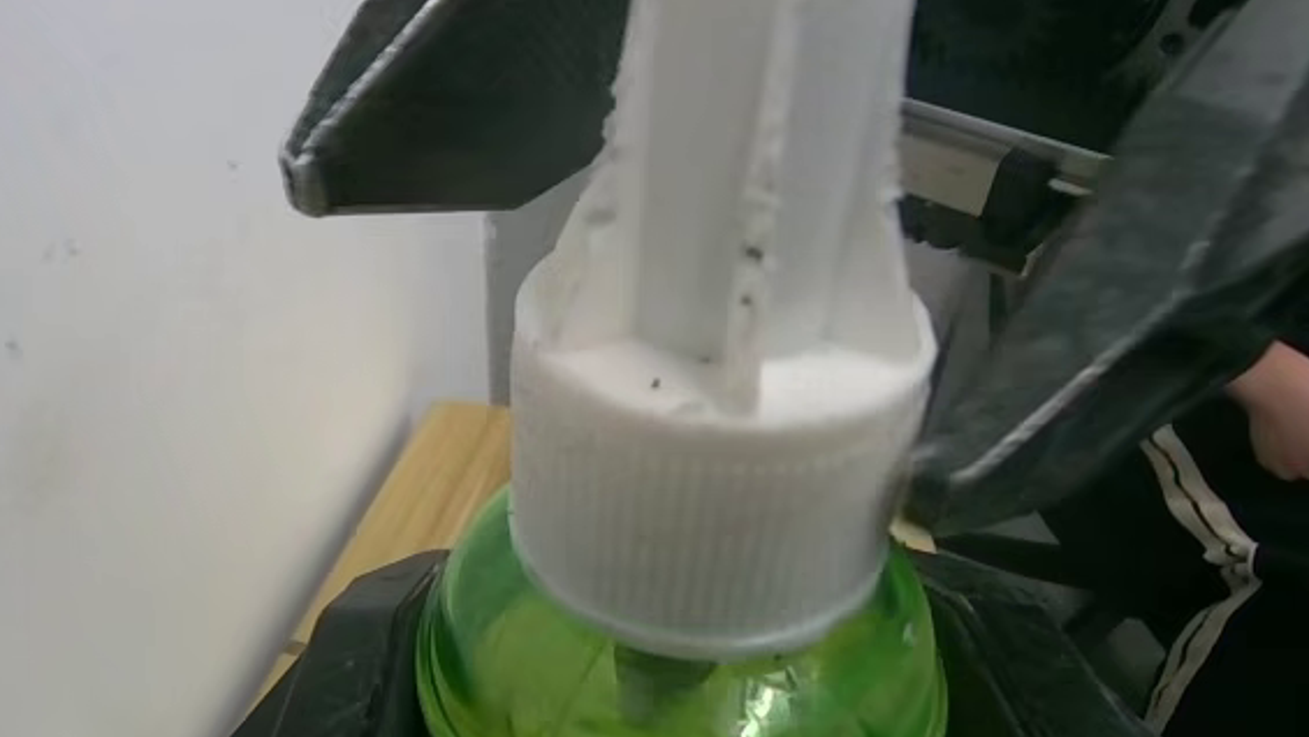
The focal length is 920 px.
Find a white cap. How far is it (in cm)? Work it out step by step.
Position in the image: (654, 311)
Endpoints: (520, 301), (916, 301)
Span in pixels = 916 − 520 = 396 px
Physical span ≈ 2.5 cm
Distance = focal length × physical span / span in pixels = 920 × 2.5 / 396 = 5.8 cm
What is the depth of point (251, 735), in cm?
6.5
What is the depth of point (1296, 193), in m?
0.064
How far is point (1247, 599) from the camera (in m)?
0.828
